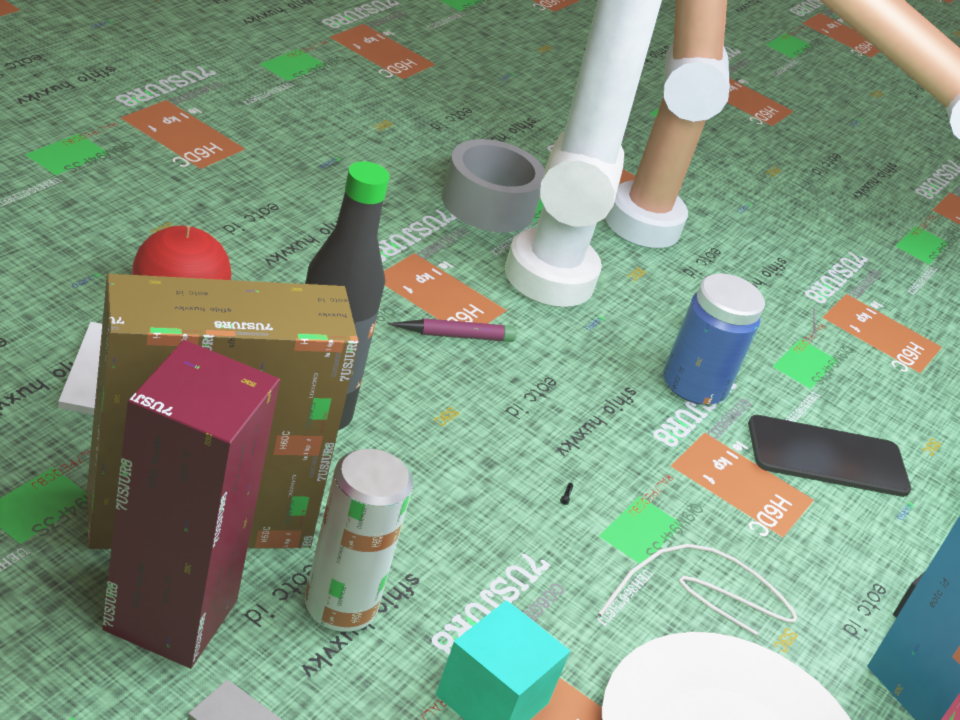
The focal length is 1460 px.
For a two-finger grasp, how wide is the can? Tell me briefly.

Maybe 0.05 m.

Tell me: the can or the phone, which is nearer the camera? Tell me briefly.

Going with the can.

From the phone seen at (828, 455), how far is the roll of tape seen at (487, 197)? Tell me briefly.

About 0.42 m, straight-line.

